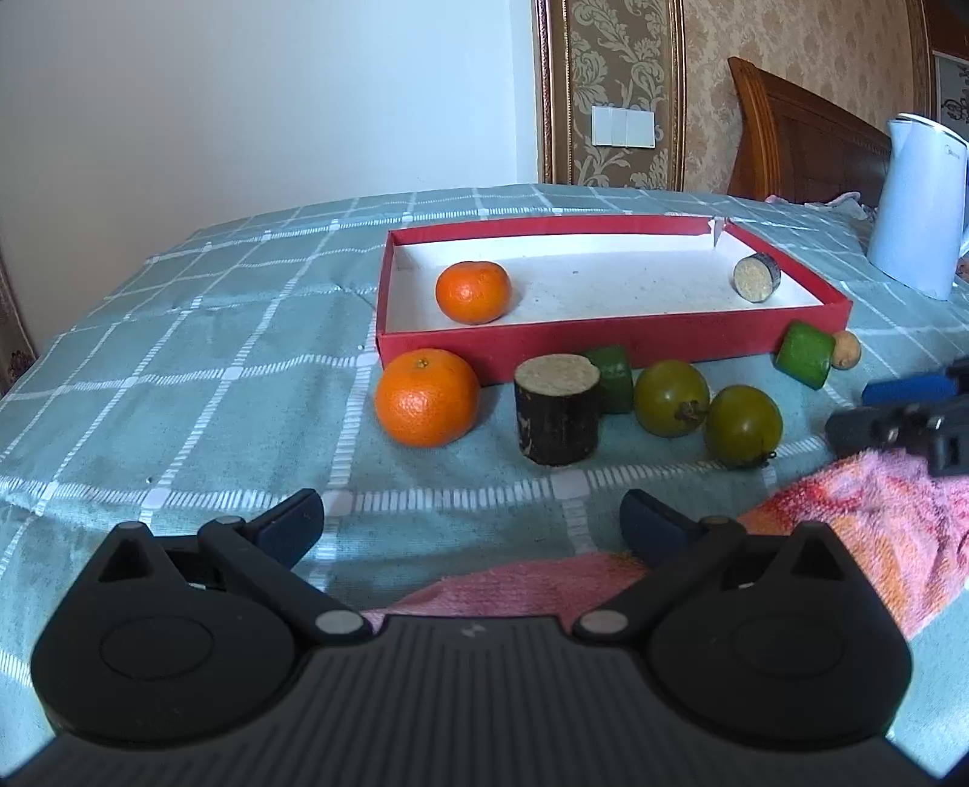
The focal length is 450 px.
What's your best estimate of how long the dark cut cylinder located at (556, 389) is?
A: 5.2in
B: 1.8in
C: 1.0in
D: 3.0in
B
